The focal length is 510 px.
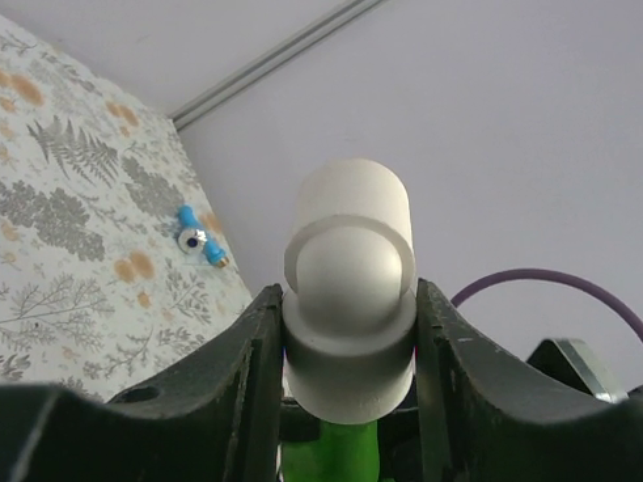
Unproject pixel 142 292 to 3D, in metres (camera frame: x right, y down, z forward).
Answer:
(-0.205, 0.059, 0.605)

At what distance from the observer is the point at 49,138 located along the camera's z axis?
60.1 centimetres

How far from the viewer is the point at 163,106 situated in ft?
3.158

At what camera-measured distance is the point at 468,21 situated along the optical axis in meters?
0.891

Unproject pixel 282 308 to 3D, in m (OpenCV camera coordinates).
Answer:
(-0.010, 0.017, 0.129)

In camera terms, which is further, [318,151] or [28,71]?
[318,151]

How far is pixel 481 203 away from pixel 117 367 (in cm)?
60.7

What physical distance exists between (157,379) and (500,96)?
2.910ft

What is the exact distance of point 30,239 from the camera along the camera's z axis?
0.493m

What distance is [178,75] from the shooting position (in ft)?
2.975

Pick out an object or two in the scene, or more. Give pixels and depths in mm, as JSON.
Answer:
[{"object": "white elbow", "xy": [351, 297], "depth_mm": 122}]

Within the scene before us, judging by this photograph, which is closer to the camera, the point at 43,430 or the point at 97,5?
the point at 43,430

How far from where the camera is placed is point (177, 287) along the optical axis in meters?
0.683

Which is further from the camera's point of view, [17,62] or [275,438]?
[17,62]

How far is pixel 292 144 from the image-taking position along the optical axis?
960 mm

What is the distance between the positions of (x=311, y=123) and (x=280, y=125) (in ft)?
0.194

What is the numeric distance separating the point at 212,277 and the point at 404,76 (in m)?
0.486

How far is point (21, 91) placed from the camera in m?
0.599
